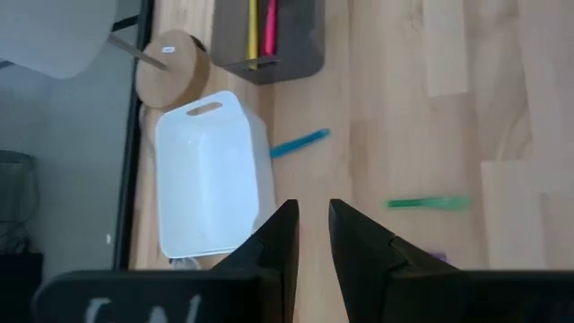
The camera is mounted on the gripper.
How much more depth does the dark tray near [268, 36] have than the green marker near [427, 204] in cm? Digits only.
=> 11.4
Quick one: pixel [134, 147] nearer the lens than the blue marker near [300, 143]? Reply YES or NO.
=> NO.
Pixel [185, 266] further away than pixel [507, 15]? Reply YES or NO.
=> YES.
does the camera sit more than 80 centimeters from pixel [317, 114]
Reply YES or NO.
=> NO.
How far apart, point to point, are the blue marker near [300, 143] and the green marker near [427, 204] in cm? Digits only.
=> 17.3
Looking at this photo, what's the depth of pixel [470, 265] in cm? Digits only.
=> 29.9
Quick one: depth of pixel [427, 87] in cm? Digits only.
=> 34.3
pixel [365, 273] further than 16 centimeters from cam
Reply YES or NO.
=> NO.
